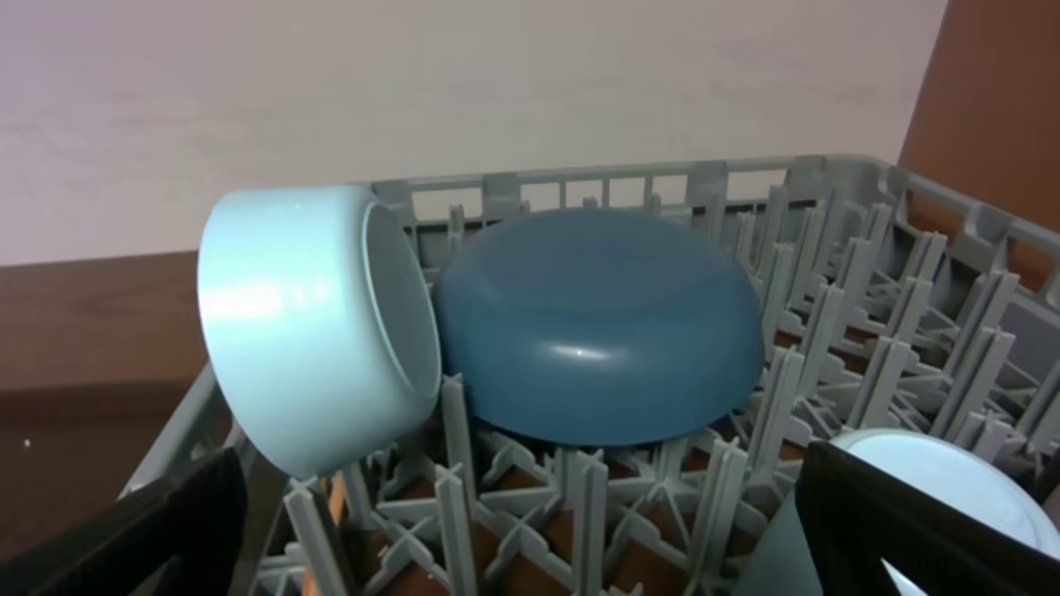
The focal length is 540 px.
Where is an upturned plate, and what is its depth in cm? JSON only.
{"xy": [597, 333], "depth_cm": 24.7}
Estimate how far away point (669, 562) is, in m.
0.25
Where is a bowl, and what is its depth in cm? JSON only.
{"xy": [317, 333], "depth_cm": 16.5}
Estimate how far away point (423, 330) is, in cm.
22.9
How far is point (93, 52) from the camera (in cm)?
49.2
